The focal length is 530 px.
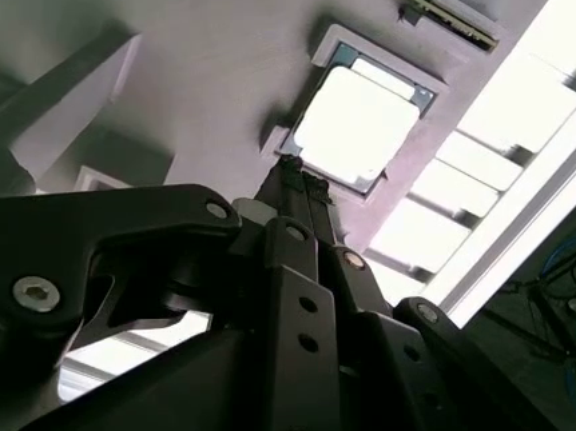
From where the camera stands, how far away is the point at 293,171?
16.8 cm

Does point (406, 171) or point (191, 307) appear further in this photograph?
point (406, 171)

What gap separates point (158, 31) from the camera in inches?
8.71

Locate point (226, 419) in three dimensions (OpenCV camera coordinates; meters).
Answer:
(-0.008, 0.027, 0.070)

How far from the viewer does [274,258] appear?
10.6 centimetres

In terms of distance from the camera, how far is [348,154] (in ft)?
0.770

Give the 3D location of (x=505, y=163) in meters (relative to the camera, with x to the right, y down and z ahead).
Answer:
(0.105, -0.025, 0.263)

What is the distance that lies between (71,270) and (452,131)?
0.207 meters

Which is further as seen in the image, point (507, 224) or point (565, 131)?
point (507, 224)

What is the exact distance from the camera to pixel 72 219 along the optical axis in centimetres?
8.8

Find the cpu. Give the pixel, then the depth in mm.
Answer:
(357, 128), 229 mm

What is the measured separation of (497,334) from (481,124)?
50.76 inches

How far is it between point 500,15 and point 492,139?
58 mm

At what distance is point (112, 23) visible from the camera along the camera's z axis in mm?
219

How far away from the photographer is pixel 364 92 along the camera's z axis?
0.221 metres

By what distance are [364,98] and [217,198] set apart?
123 mm

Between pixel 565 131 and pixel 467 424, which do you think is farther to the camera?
pixel 565 131

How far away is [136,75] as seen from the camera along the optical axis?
230 millimetres
